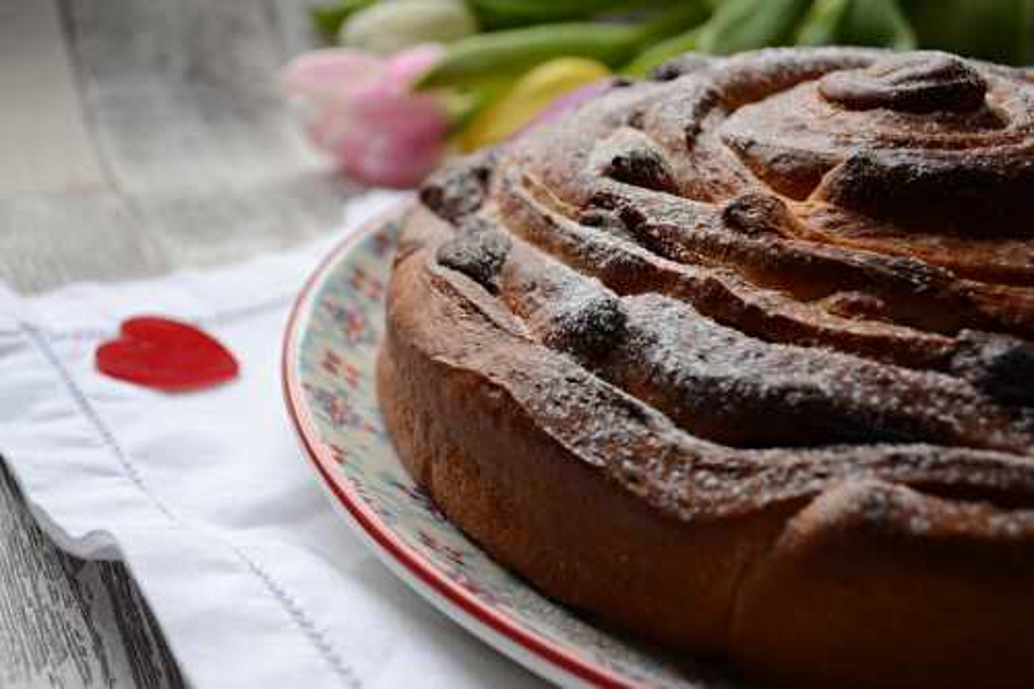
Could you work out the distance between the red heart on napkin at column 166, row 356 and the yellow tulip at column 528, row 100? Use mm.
Approximately 188 millimetres.

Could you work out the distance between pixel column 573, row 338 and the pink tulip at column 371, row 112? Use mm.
Approximately 260 millimetres.

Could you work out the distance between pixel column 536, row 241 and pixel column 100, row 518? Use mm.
Approximately 124 millimetres.

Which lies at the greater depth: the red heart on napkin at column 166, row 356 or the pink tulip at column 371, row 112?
The pink tulip.

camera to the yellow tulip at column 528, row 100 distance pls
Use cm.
Approximately 66.8 centimetres.

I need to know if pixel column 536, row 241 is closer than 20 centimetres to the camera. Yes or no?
No.

